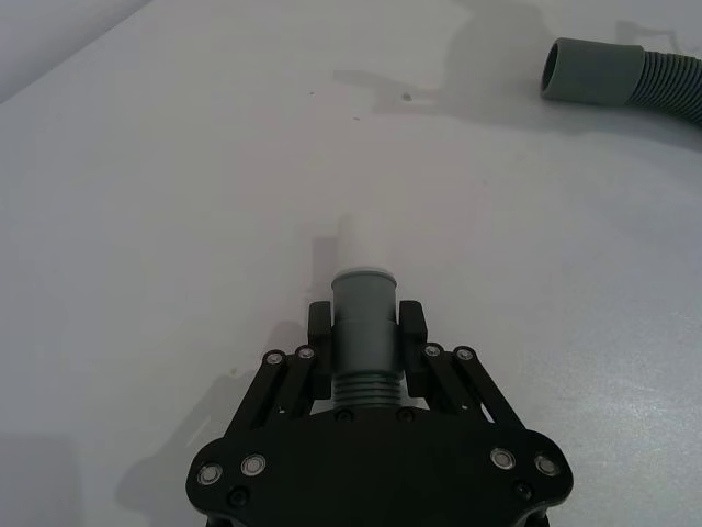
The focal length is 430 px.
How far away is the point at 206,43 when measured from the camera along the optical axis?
0.892 ft

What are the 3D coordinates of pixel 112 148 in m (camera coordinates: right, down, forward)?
(-0.126, -0.062, 0.228)

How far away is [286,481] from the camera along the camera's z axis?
92 millimetres

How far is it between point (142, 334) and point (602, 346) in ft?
0.64

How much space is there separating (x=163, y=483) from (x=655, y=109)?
0.32 metres

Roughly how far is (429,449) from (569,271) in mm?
133

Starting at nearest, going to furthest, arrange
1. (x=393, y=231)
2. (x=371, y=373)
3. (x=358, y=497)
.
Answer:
(x=358, y=497)
(x=371, y=373)
(x=393, y=231)

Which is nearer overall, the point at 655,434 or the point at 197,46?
the point at 655,434

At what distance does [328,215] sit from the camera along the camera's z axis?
214 millimetres

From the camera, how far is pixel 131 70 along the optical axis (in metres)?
0.26

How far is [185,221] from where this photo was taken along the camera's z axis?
0.21m

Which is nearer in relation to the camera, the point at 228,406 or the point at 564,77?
the point at 228,406

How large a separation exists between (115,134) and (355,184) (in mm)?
135

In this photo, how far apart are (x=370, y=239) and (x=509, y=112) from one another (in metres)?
0.13

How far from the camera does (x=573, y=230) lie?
0.21 m

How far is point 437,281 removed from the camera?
18.8cm

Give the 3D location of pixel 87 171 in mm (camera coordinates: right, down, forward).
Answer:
(-135, -48, 220)

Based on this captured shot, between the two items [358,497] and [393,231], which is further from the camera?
[393,231]

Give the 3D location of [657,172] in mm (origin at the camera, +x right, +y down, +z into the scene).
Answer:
(168, -51, 234)

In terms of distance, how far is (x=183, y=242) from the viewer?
0.20m

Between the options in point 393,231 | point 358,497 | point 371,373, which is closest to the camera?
point 358,497

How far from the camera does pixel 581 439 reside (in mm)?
163
